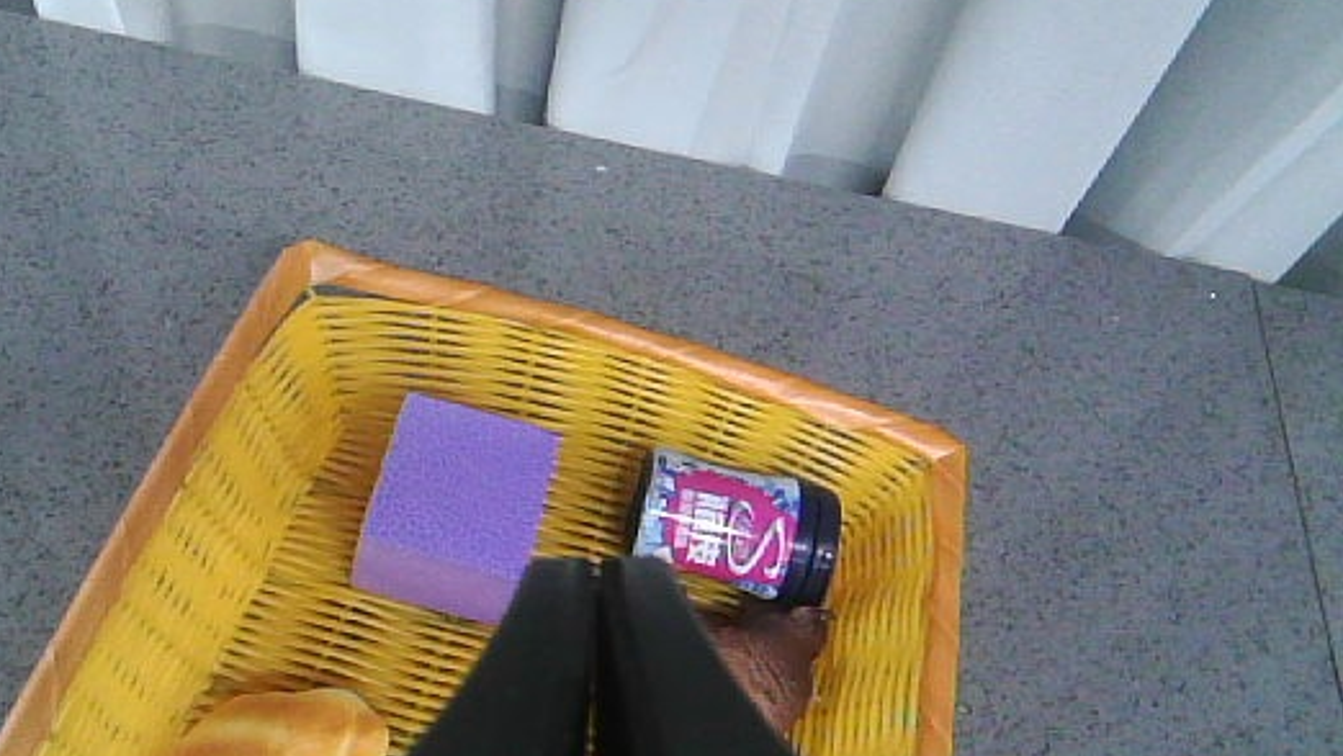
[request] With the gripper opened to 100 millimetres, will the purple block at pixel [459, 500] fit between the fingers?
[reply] Yes
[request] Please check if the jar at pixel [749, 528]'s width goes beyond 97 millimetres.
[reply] No
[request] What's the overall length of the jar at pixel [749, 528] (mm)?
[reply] Around 80 millimetres
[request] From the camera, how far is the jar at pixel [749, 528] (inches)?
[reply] Around 19.1 inches
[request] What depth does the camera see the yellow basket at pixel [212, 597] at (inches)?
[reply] Around 17.9 inches
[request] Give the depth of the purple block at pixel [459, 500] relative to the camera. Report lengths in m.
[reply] Around 0.452 metres
